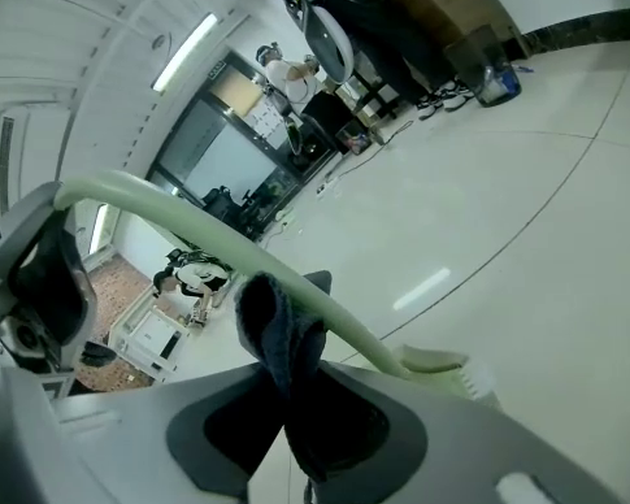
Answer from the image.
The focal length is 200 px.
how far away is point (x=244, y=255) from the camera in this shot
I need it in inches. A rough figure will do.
It's about 4 in away.
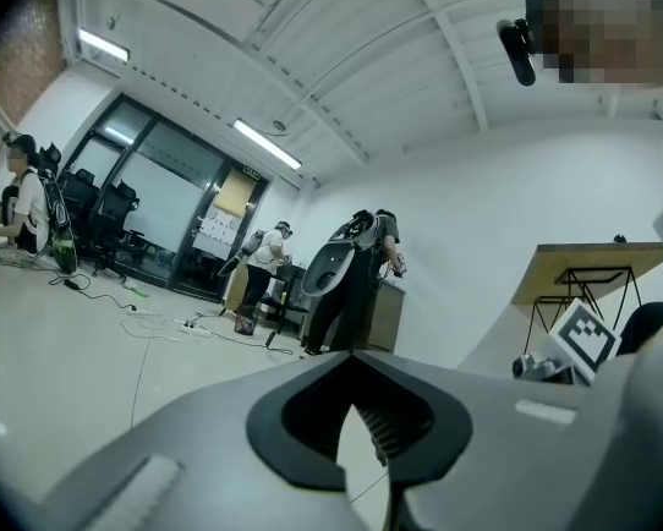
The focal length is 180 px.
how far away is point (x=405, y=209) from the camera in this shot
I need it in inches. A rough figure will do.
It's about 77 in away.
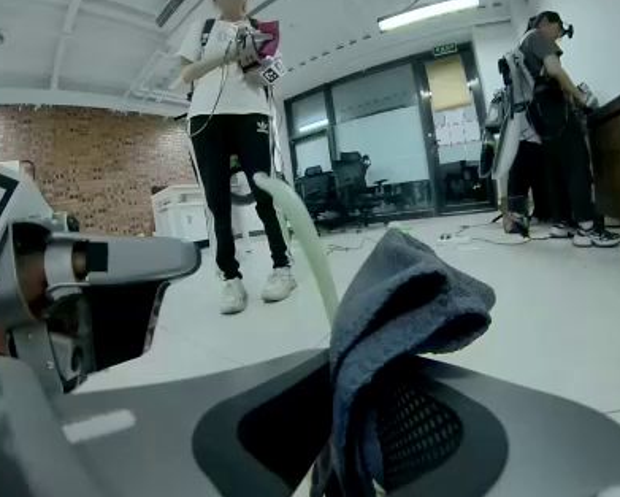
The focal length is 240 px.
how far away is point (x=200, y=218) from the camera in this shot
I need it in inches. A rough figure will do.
It's about 159 in away.
